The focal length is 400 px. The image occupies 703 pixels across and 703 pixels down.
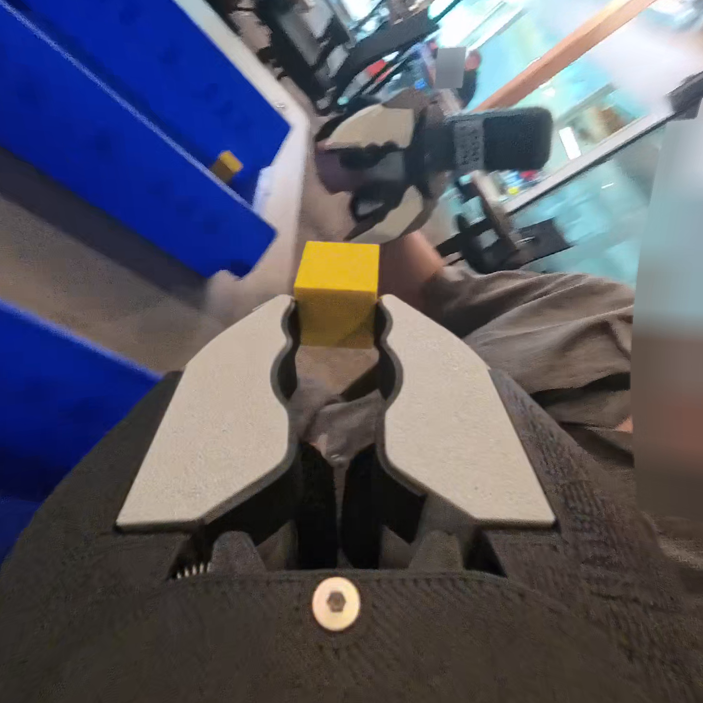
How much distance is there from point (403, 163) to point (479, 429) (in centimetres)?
29.5

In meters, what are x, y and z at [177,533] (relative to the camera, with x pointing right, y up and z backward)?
(-0.027, -0.028, -0.062)

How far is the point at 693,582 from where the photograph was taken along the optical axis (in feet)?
0.90

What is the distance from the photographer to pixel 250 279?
0.44m

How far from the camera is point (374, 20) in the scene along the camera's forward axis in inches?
180.45

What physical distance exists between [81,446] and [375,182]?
28.2cm

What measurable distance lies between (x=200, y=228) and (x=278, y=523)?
314 millimetres

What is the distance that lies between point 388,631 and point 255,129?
518 millimetres

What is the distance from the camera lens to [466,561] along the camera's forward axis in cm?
6.9

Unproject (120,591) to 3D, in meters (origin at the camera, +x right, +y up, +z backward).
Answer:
(-0.032, -0.032, -0.055)

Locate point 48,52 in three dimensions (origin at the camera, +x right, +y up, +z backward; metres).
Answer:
(-0.182, 0.179, -0.222)

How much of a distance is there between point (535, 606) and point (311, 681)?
0.03 metres

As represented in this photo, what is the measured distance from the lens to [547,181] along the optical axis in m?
4.17

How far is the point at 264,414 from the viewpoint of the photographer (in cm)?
8.2

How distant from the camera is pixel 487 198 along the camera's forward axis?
2263 millimetres

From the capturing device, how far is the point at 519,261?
281.1cm

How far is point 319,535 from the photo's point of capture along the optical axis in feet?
1.14

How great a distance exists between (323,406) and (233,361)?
0.52 meters
